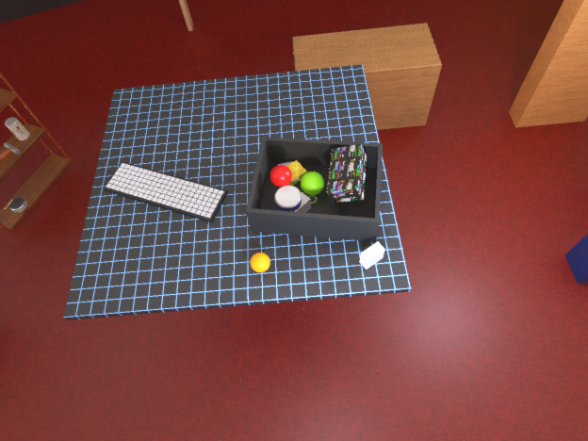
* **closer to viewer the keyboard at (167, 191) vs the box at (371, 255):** The box
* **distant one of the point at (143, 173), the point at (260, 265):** The point at (143, 173)
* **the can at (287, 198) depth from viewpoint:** 1.34 m
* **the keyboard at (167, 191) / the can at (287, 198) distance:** 0.45 m
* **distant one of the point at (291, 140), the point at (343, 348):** The point at (343, 348)
